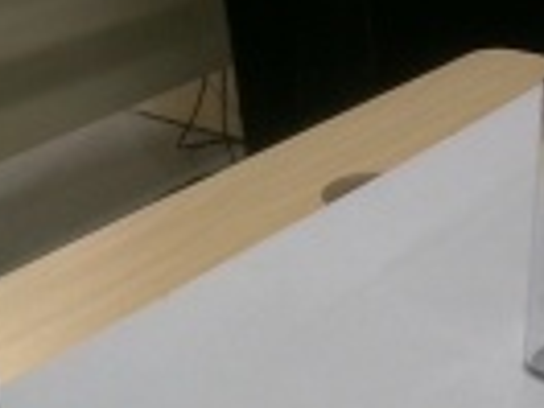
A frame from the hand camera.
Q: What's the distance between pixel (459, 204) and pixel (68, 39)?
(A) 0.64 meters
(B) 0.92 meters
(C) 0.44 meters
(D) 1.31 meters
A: (D)
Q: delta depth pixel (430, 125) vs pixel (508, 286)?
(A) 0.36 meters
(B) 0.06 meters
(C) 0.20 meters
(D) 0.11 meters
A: (C)
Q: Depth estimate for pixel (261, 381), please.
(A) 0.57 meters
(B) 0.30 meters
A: (B)
